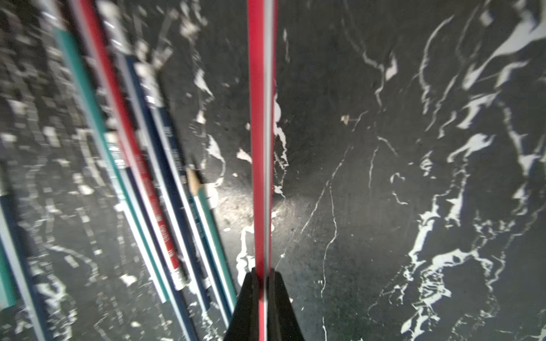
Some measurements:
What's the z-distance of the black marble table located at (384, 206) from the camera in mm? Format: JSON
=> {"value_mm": 123}
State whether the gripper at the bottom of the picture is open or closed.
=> The gripper appears to be closed, or nearly so, with its dark fingers together around a thin object.
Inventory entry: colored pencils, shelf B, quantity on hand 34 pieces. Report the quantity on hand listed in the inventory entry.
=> 34 pieces
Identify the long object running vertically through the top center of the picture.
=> It looks like a long, thin red stick or pencil with a pale stripe along its side.
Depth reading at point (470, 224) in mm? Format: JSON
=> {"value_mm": 125}
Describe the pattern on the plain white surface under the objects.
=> The surface is not plain white; it is dark with white, marble-like veins.
